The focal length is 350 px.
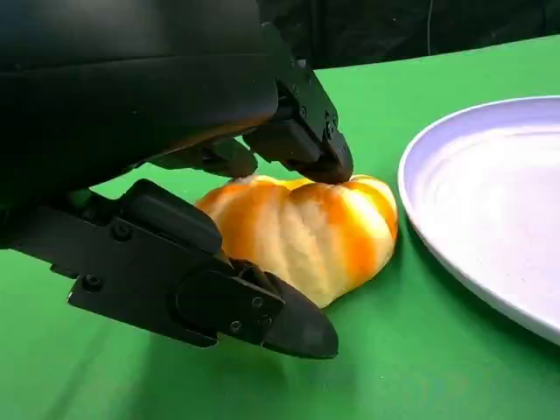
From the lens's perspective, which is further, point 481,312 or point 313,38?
point 313,38

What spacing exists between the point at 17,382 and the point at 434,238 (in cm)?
18.9

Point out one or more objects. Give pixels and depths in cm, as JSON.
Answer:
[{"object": "bread", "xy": [306, 231], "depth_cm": 14.3}, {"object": "plate", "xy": [490, 201], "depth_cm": 18.7}]

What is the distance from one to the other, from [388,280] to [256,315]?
0.08m

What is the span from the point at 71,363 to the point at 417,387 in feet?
0.47

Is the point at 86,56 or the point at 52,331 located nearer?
the point at 86,56

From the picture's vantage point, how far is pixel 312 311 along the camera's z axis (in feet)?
0.35

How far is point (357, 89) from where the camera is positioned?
0.36m

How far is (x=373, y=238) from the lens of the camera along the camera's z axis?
147 mm

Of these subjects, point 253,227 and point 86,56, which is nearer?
point 86,56

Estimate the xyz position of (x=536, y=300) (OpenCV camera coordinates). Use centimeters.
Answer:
(10.2, 3.6, 13.7)

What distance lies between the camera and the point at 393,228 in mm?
160

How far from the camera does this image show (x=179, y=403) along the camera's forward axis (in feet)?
0.42

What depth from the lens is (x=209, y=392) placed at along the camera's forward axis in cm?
13.1

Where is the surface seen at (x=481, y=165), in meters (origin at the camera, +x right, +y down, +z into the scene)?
(0.122, -0.028, 0.212)

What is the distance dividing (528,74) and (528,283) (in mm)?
275

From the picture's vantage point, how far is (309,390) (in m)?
0.13

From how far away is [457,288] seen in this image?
0.15 m
